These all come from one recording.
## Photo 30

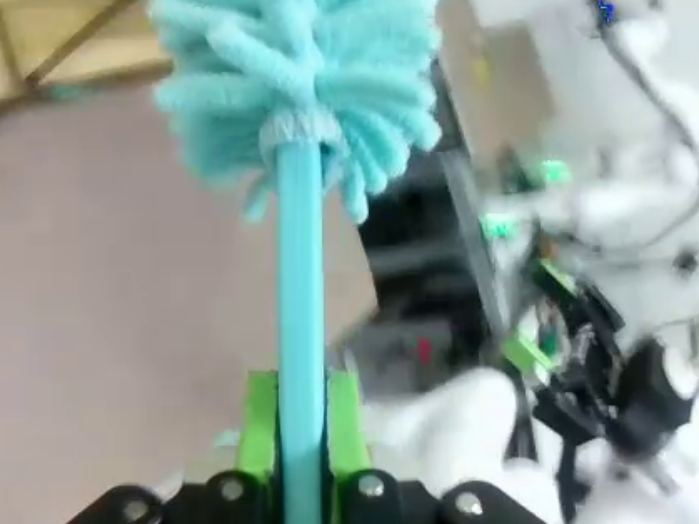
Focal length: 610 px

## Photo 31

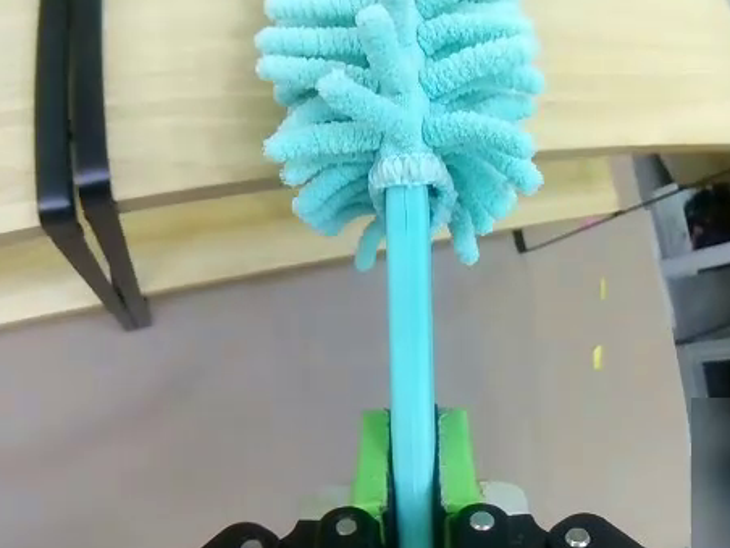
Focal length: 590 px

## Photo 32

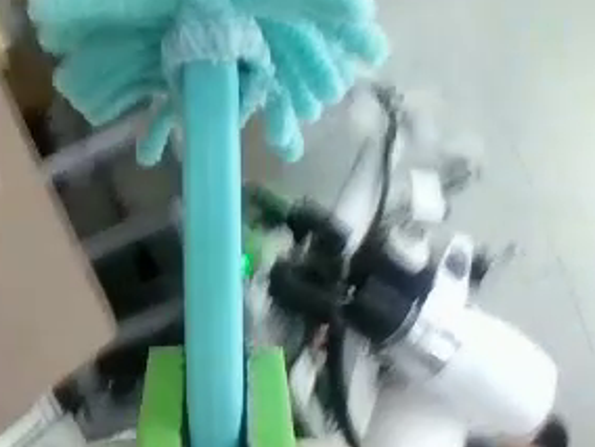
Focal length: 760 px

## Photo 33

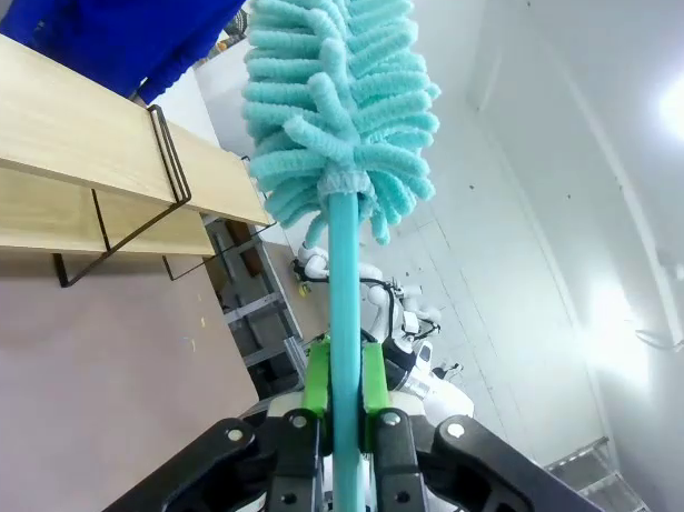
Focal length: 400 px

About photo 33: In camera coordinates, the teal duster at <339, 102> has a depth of 0.122 m.
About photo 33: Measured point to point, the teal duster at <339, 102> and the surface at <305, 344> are 2.152 m apart.
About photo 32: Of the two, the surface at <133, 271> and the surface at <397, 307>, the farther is the surface at <133, 271>.
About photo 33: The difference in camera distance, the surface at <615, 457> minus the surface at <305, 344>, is 0.795 m.
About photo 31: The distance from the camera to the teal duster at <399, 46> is 0.123 m.
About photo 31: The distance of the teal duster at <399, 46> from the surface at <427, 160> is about 0.026 m.
